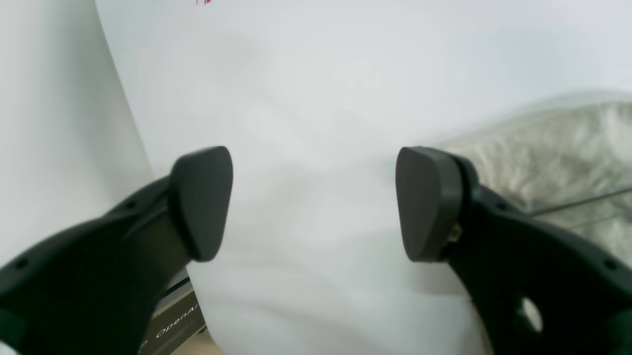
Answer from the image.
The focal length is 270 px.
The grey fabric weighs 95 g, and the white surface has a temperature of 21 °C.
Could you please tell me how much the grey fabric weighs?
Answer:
The grey fabric weighs 95 g.
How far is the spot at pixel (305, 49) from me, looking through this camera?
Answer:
187mm
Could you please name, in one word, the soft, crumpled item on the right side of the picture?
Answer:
Cloth
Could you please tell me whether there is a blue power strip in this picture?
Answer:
No, there is no blue power strip in view.
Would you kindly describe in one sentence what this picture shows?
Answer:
Two dark gripper fingers reach over a white surface, with a crumpled greyish piece of fabric lying on the right.
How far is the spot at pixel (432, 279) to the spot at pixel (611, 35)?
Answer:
156mm
